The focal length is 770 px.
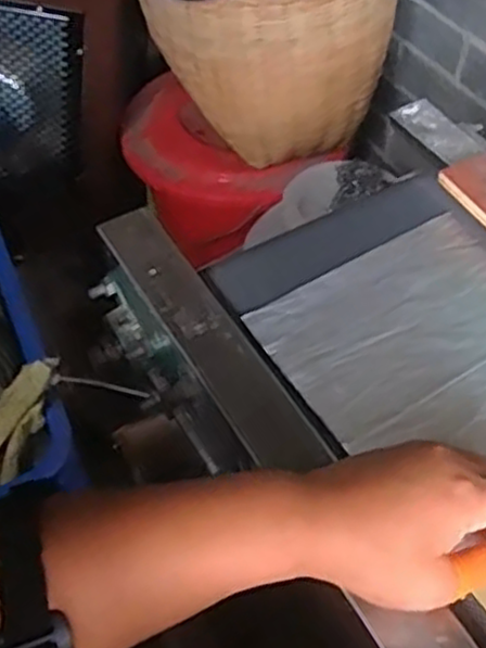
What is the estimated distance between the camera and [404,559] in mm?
378

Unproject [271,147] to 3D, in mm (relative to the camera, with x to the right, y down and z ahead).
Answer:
(39, -233, 995)

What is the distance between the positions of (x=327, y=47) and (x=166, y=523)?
0.628m

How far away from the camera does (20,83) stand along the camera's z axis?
107.8 cm

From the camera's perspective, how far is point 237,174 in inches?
42.61

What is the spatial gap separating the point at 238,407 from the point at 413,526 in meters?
0.178

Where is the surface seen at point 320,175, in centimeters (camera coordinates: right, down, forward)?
(9.8, -18.6, 94.3)

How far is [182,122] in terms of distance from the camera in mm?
1190

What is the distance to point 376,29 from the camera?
2.854 feet

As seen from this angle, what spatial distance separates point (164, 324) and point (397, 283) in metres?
0.172

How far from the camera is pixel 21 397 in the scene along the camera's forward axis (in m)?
0.676

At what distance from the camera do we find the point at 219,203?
1071mm

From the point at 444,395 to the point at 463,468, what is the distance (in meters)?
0.123

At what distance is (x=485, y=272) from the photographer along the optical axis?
564 mm

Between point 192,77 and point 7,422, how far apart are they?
47.7 cm

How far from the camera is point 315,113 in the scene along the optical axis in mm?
940

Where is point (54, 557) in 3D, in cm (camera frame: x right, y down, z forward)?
(-8.2, 10.3, 37.1)
